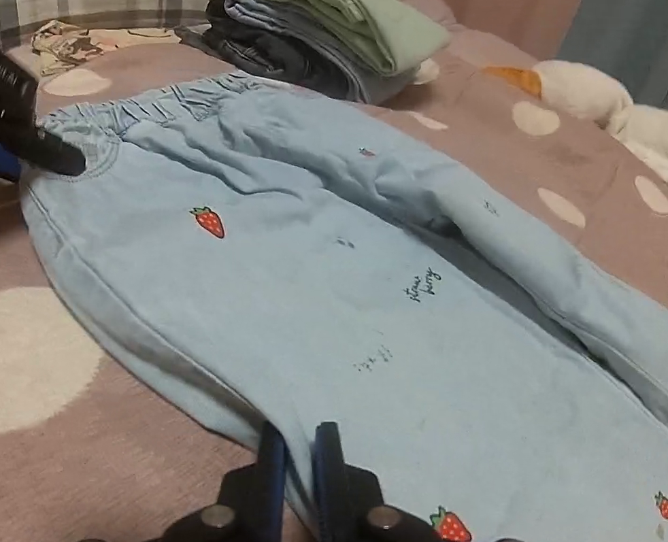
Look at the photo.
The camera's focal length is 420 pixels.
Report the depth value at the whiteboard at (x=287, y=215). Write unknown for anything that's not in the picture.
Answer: unknown
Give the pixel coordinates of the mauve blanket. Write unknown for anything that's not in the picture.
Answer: (x=16, y=472)
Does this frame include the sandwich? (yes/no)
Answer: No
